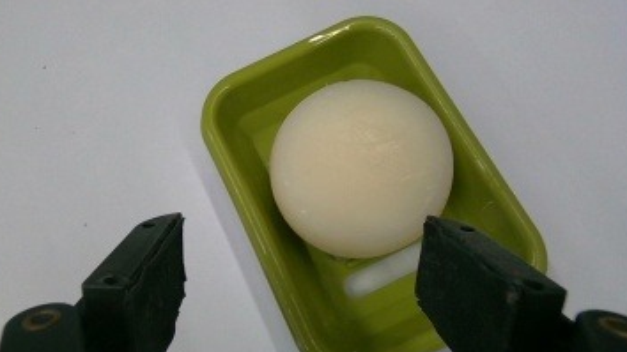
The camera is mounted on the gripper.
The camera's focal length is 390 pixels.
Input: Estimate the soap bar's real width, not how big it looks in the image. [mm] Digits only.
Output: 64
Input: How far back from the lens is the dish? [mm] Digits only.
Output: 171
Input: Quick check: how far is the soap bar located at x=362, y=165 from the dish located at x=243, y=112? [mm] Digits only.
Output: 64
